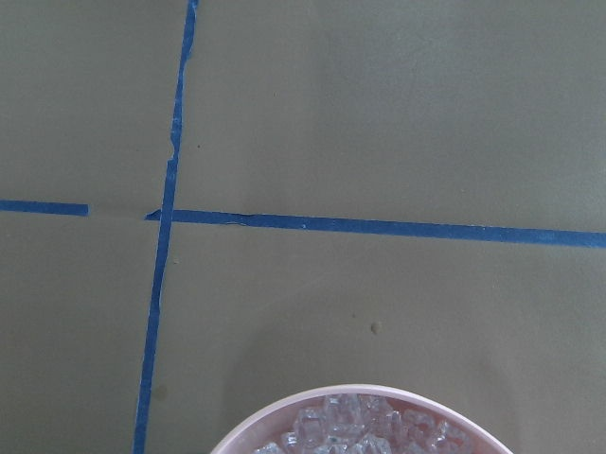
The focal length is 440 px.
**Question:** please estimate depth for the surface at 42,284
Reply in plain English.
**Answer:** 37.0 cm.

**Question:** Compute the depth of the surface at 235,423 in camera coordinates. Reply in plain English.
**Answer:** About 32.5 cm.

**Question:** Which one's nearer, the surface at 202,336 or the surface at 423,424? Reply in plain English.
**Answer:** The surface at 423,424 sits closer.

**Question:** Checking: how far is the surface at 133,405 from my camera right now? Reply in plain English.
**Answer:** The surface at 133,405 sits about 34.2 cm away.

